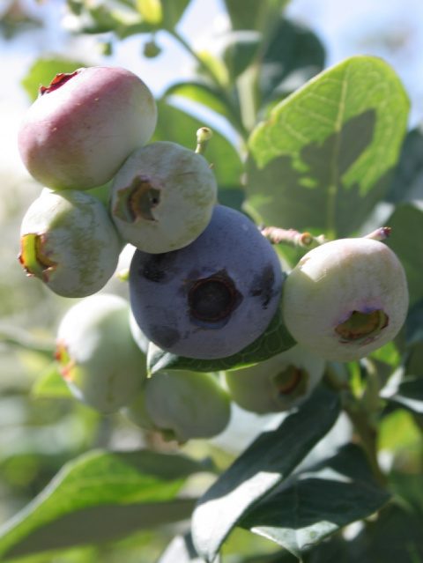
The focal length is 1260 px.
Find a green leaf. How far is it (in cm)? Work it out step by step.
Position in the image: (329, 150)
Edges: (272, 224), (390, 69)
Span in pixels = √((390 - 272)² + (224 - 69)²) = 195 px
Physical span ≈ 2.6 cm
Distance from the camera = focal length · physical span / span in pixels = 1260 · 2.6 / 195 = 16.8 cm
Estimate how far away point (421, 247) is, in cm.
16.3
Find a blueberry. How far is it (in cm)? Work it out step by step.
Position in the image: (209, 290)
Edges: (142, 329), (274, 251)
Span in pixels = √((274 - 142)² + (329 - 251)²) = 153 px
Physical span ≈ 1.5 cm
Distance from the camera = focal length · physical span / span in pixels = 1260 · 1.5 / 153 = 12.4 cm
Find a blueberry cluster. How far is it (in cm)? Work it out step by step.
Position in the image: (180, 268)
Edges: (18, 138), (320, 379)
Span in pixels = √((320 - 18)² + (379 - 138)²) = 386 px
Physical span ≈ 3.8 cm
Distance from the camera = focal length · physical span / span in pixels = 1260 · 3.8 / 386 = 12.4 cm
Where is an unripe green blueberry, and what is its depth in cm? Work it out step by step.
Position in the image: (86, 126)
Edges: (26, 166), (144, 85)
Span in pixels = √((144 - 26)² + (166 - 85)²) = 143 px
Physical span ≈ 1.4 cm
Distance from the camera = focal length · physical span / span in pixels = 1260 · 1.4 / 143 = 12.3 cm
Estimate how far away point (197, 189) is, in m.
0.121
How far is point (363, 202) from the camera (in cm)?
17.3
